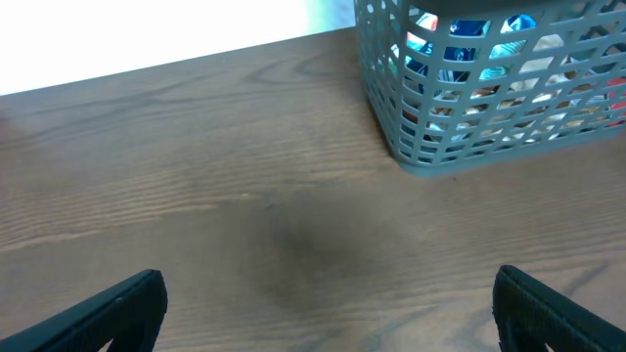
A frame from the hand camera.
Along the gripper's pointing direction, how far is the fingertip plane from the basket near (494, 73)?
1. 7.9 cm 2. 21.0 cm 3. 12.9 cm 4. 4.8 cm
2
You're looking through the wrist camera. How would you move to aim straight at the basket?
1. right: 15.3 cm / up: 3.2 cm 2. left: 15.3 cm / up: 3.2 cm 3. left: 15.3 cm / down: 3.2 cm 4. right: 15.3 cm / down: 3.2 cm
1
